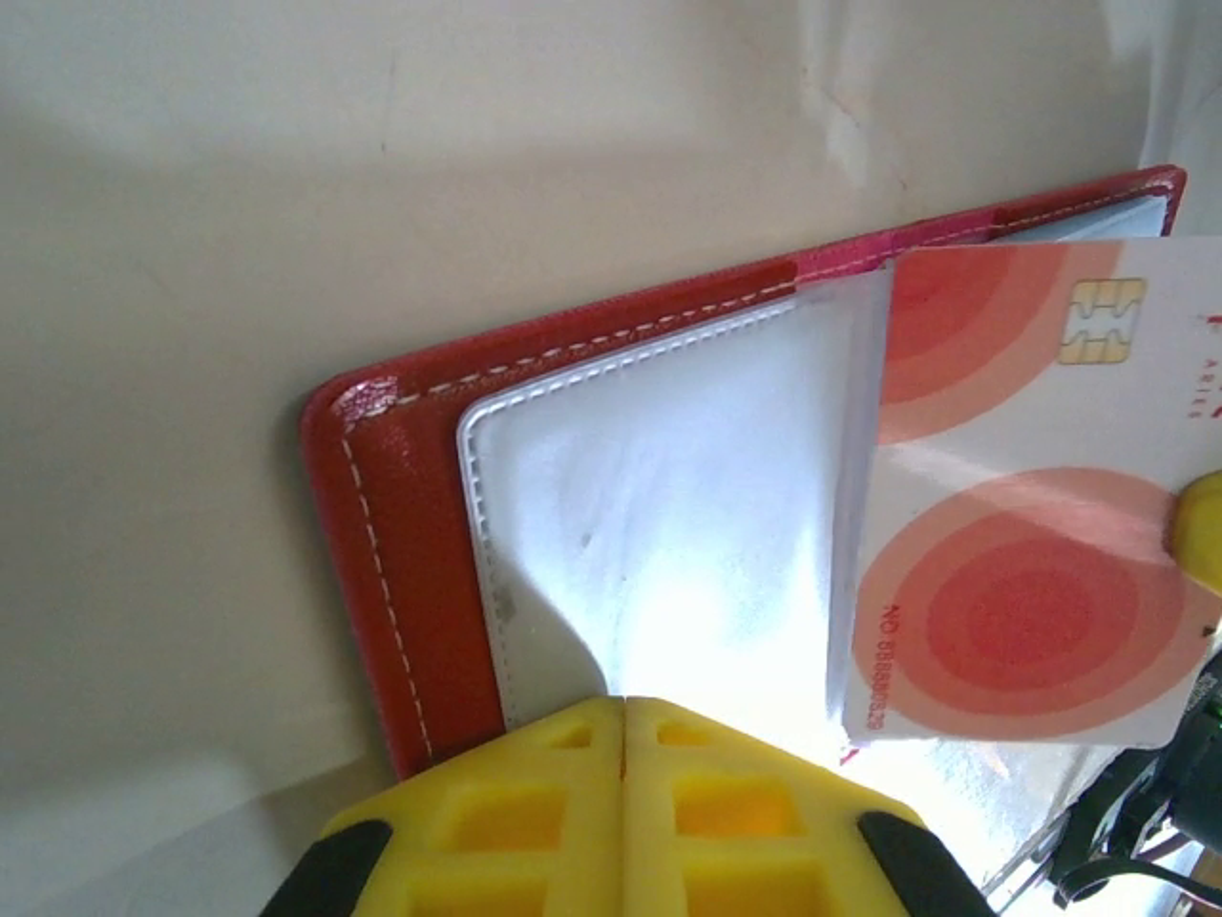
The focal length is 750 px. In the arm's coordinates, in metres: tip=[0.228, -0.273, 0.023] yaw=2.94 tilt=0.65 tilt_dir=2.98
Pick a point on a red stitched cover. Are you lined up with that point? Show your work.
Red stitched cover: at (379, 425)
Where the gripper would land if lowered straight down: (594, 708)
Error right in the picture ~ -0.024 m
Error up in the picture ~ 0.048 m
Picture right, in the arm's axes = (cos(yaw), sin(yaw)) = (cos(2.94), sin(2.94)) = (-0.980, 0.200)
Picture up, in the arm's axes = (-sin(yaw), cos(yaw)) = (-0.200, -0.980)
Move = error right * picture right + error up * picture up = -0.024 * (-0.980, 0.200) + 0.048 * (-0.200, -0.980) = (0.014, -0.052) m
Goal = tip + move = (0.228, -0.273) + (0.014, -0.052) = (0.242, -0.325) m
Length of the move = sqrt(0.014**2 + (-0.052)**2) = 0.054 m
Lined up (within 0.02 m)? 0.054 >= 0.02, so no
